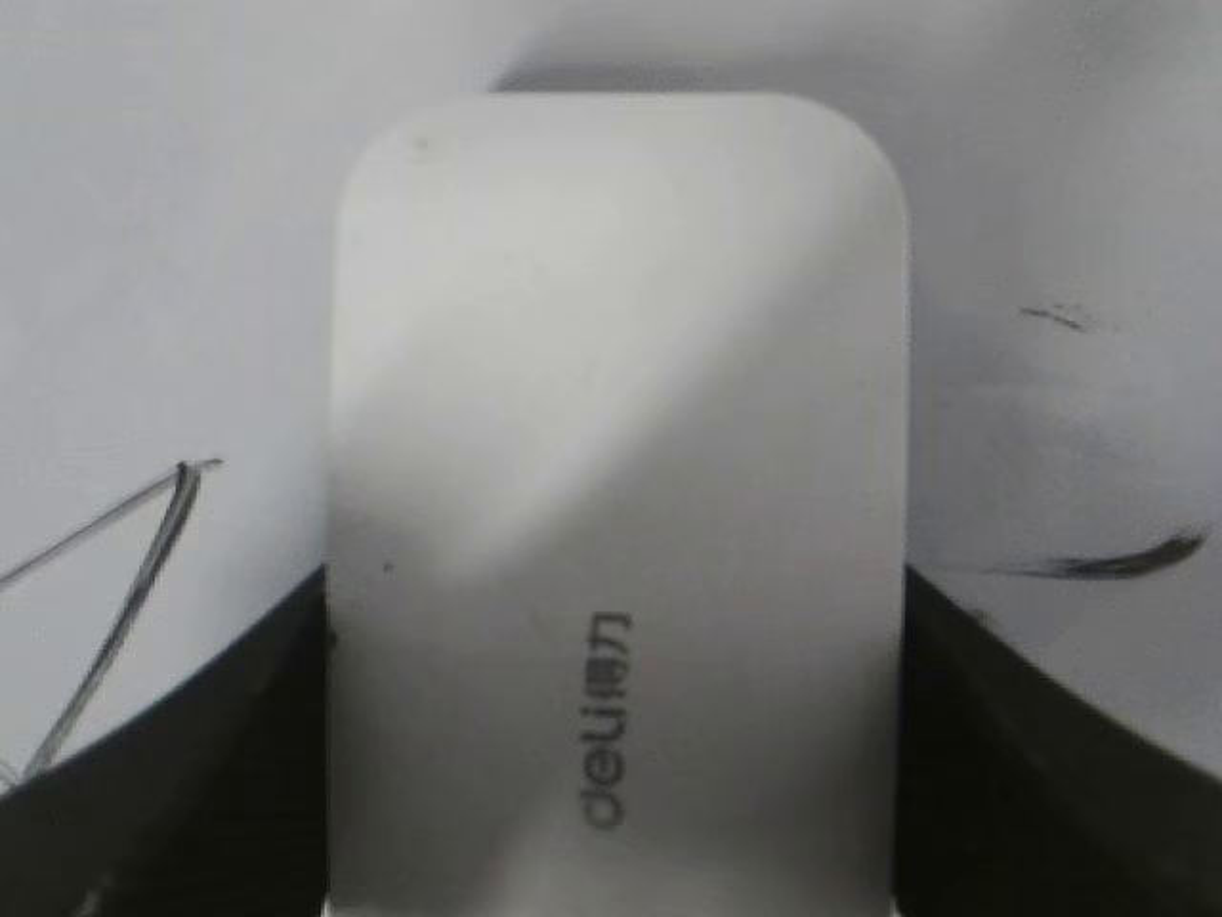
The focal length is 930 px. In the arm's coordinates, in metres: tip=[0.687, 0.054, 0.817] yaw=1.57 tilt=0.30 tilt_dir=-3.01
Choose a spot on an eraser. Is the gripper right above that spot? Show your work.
Eraser: at (611, 518)
Going straight down, the gripper lands at: (606, 620)
Offset right in the picture: about 0.001 m
Offset up in the picture: about 0.019 m
Picture right, in the arm's axes = (cos(yaw), sin(yaw)) = (cos(1.57), sin(1.57)) = (0.001, 1.000)
Picture up, in the arm's axes = (-sin(yaw), cos(yaw)) = (-1.000, 0.001)
Move = offset right * picture right + offset up * picture up = 0.001 * (0.001, 1.000) + 0.019 * (-1.000, 0.001) = (-0.019, 0.001) m
New position = tip + move = (0.687, 0.054) + (-0.019, 0.001) = (0.668, 0.055) m
Length of the move = sqrt((-0.019)^2 + 0.001^2) = 0.019 m
Lined up (within 0.02 m)? 0.019 < 0.02, so yes
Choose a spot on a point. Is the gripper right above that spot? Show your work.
Point: at (151, 570)
Going straight down, the gripper lands at: (606, 620)
Offset right in the picture: about -0.074 m
Offset up in the picture: about -0.001 m
Picture right, in the arm's axes = (cos(yaw), sin(yaw)) = (cos(1.57), sin(1.57)) = (0.001, 1.000)
Picture up, in the arm's axes = (-sin(yaw), cos(yaw)) = (-1.000, 0.001)
Move = offset right * picture right + offset up * picture up = -0.074 * (0.001, 1.000) + (-0.001) * (-1.000, 0.001) = (0.001, -0.074) m
New position = tip + move = (0.687, 0.054) + (0.001, -0.074) = (0.688, -0.020) m
Length of the move = sqrt(0.001^2 + (-0.074)^2) = 0.074 m
Lined up (within 0.02 m)? 0.074 >= 0.02, so no
